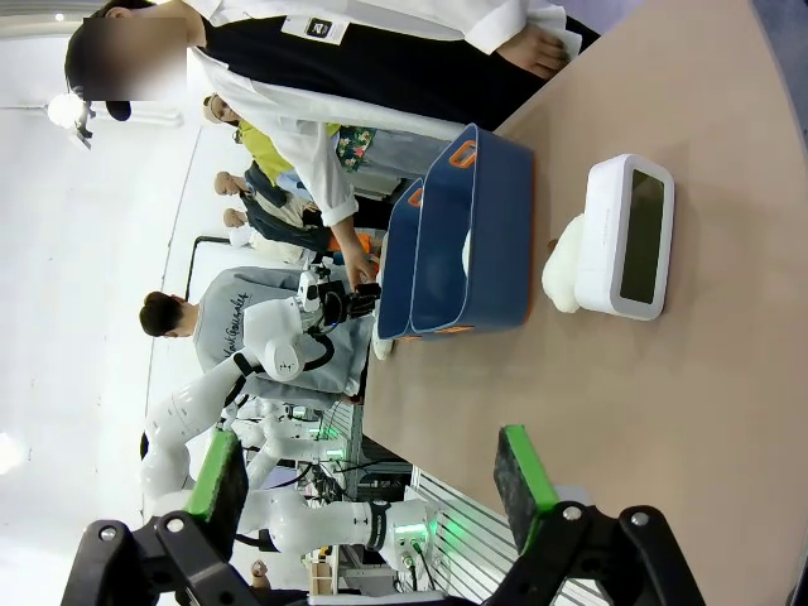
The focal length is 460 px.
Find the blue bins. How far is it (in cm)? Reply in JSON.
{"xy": [442, 253], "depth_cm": 73.7}
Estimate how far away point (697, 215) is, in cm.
33.0
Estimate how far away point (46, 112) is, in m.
4.082
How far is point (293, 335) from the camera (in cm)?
93.4
